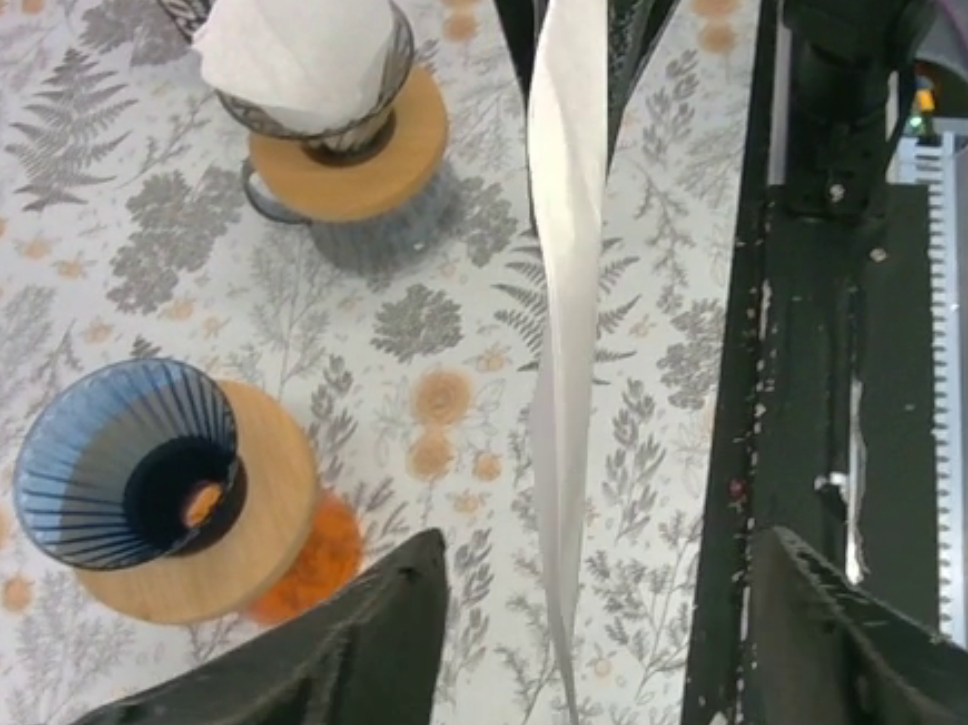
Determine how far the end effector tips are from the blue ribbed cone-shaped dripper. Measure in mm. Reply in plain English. 345 mm away.
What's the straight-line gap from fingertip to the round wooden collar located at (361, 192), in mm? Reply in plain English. 420 mm from the fingertips.
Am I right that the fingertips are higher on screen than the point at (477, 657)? Yes.
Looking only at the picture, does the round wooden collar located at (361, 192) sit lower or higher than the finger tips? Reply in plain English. In the picture, the round wooden collar located at (361, 192) appears higher than the finger tips.
